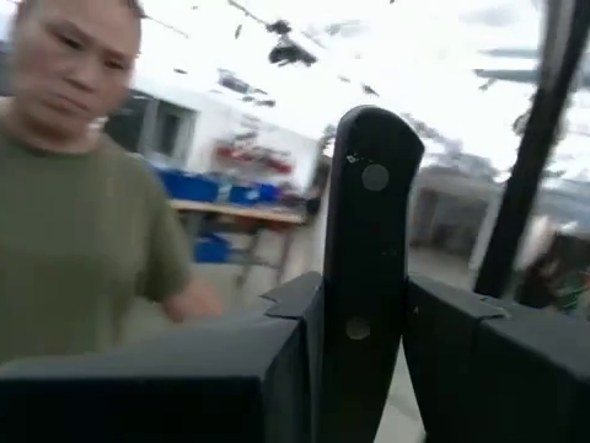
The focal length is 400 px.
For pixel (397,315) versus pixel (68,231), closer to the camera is pixel (397,315).
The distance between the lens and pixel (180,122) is 3.031 m.
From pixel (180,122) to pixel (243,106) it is 0.557 m.
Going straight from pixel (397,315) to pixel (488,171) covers 3.399 m.
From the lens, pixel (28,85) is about 0.476 m away.
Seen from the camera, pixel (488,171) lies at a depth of 3.094 m.
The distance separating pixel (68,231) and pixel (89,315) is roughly 0.114 m.
